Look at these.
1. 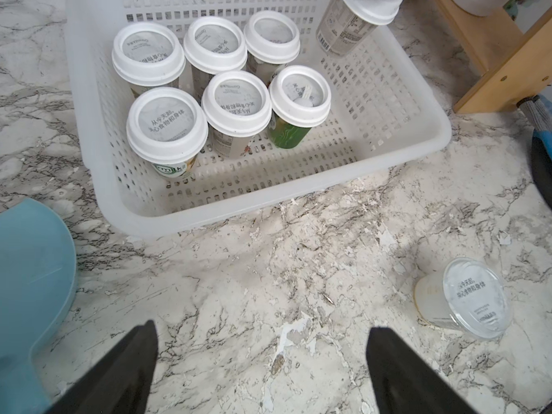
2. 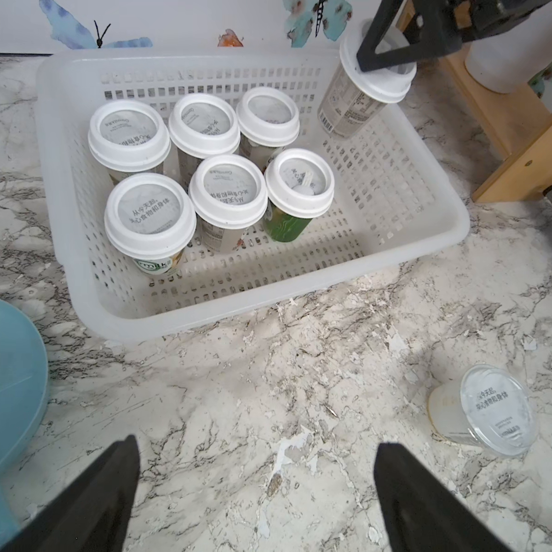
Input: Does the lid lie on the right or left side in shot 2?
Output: left
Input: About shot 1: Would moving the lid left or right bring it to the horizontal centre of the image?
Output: right
